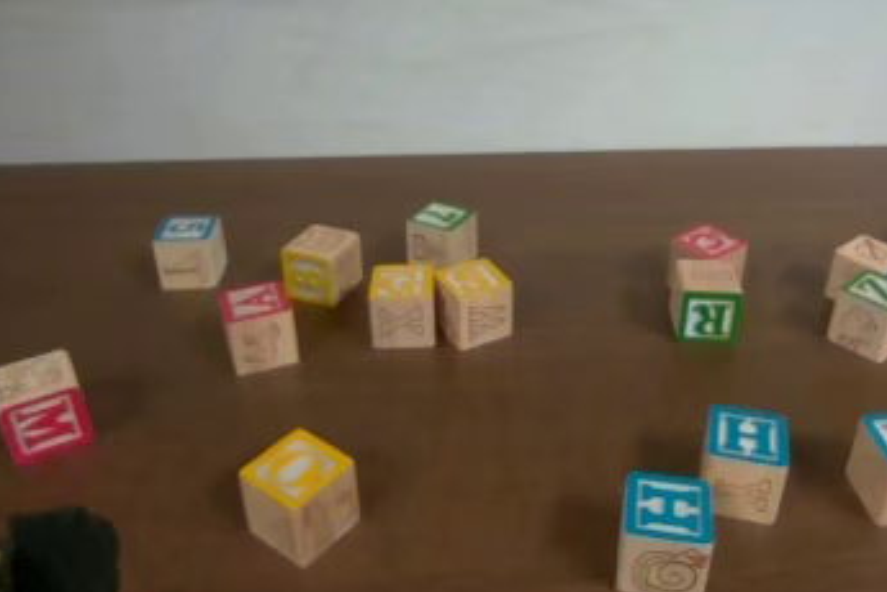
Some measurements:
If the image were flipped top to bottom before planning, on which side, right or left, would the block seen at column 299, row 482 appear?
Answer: left
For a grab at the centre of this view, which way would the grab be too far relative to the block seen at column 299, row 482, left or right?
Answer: right
